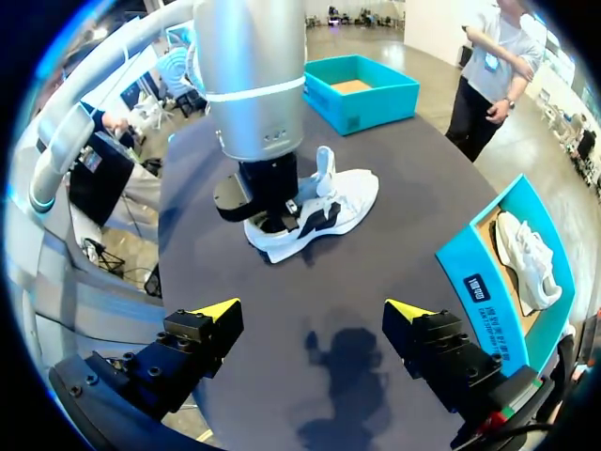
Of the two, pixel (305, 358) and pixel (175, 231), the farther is pixel (175, 231).
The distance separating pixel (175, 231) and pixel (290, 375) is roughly 48 cm.
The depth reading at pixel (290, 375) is 30 cm.
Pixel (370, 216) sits 42 cm from the camera.
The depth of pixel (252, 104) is 13 cm.
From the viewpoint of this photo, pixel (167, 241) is 46 cm away.
